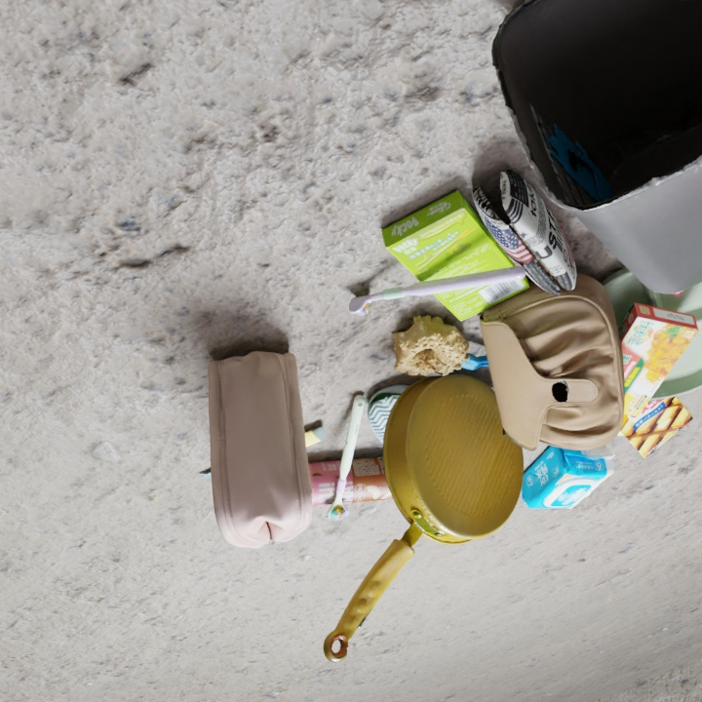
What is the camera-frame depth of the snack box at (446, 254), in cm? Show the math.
Opposite edges: (419, 209), (491, 306)
True size across the line of sight: about 11.9 cm
Size in the image = sqrt((491 - 419)^2 + (306 - 209)^2) = 121 px
Focal length: about 890 px
Distance = focal length * true size / size in the image = 890 * 11.9 / 121 = 87.5 cm
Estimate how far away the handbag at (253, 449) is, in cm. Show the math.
Opposite edges: (251, 351), (267, 545)
True size across the line of sight: about 21.1 cm
Size in the image = sqrt((267 - 251)^2 + (545 - 351)^2) = 195 px
Distance = focal length * true size / size in the image = 890 * 21.1 / 195 = 96.3 cm
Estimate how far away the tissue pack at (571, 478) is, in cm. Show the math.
Opposite edges: (524, 472), (611, 472)
True size across the line of sight: about 12.9 cm
Size in the image = 611 - 524 = 87 px
Distance = focal length * true size / size in the image = 890 * 12.9 / 87 = 132.0 cm
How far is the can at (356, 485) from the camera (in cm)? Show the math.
Opposite edges: (311, 485), (386, 478)
True size across the line of sight: about 9.9 cm
Size in the image = sqrt((386 - 311)^2 + (485 - 478)^2) = 75 px
Distance = focal length * true size / size in the image = 890 * 9.9 / 75 = 117.5 cm
